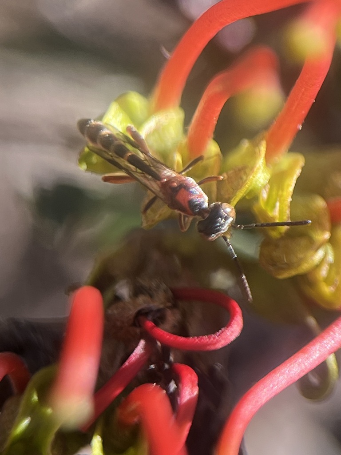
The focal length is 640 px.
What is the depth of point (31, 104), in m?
0.036
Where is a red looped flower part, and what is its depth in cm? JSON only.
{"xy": [202, 339], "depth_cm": 2.9}
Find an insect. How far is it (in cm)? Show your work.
Position in the image: (168, 186)
Endpoints: (79, 120), (251, 299)
Apparent size = sqrt((251 - 79)**2 + (299 - 120)**2) = 248 px
Physical size ~ 1.3 cm
Depth = focal length * physical size / apparent size = 640 * 1.3 / 248 = 3.4 cm
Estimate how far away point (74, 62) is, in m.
0.037
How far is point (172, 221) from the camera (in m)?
0.036
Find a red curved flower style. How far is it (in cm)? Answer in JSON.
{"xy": [227, 88], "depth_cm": 3.3}
